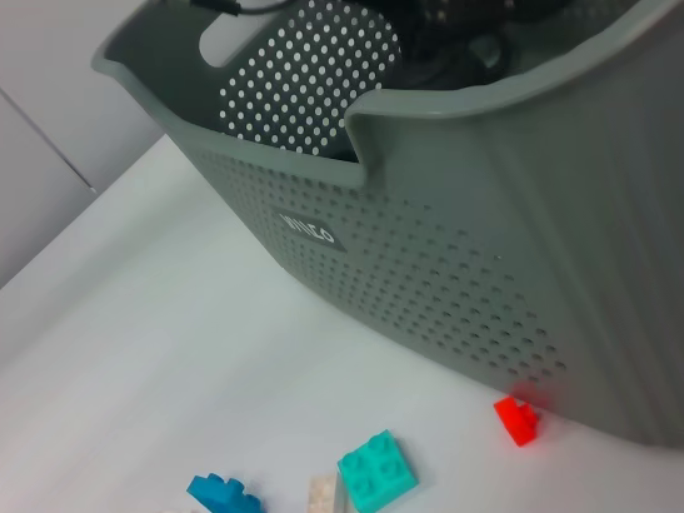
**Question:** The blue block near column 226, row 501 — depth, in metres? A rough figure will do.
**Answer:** The camera is 0.39 m from the blue block near column 226, row 501.

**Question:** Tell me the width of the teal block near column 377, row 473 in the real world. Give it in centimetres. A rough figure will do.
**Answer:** That'd be about 3 cm.

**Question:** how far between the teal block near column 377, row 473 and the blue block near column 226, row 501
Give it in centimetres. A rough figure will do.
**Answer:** approx 8 cm

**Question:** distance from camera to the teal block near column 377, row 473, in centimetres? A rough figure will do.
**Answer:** The teal block near column 377, row 473 sits about 37 cm away.

